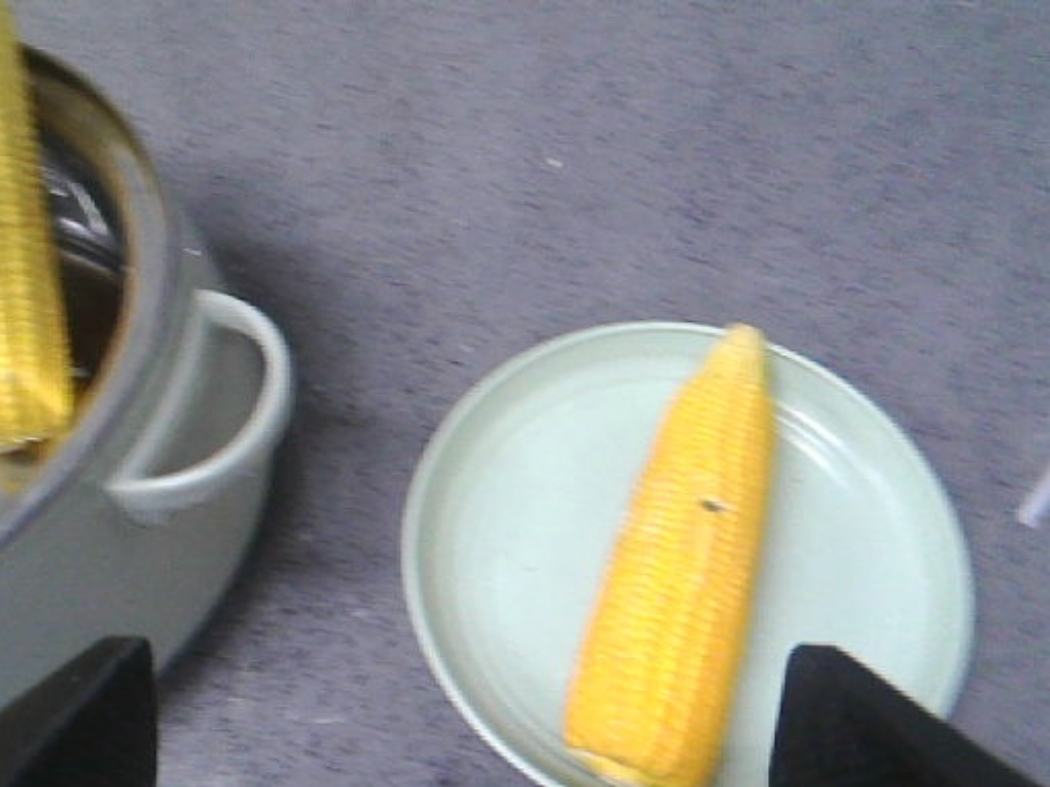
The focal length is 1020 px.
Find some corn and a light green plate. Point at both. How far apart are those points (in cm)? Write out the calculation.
Corn: at (650, 697), depth ≈ 31.8 cm
Light green plate: at (527, 473), depth ≈ 39.9 cm
Difference across the image ≈ 7.6 cm
Depth difference = 39.9 − 31.8 = 8.1 cm
Straight-line distance = √(difference across the image² + depth difference²) = √(7.6² + 8.1²) = 11.1 cm
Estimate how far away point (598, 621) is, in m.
0.34
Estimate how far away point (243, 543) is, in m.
0.36
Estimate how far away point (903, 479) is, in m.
0.38
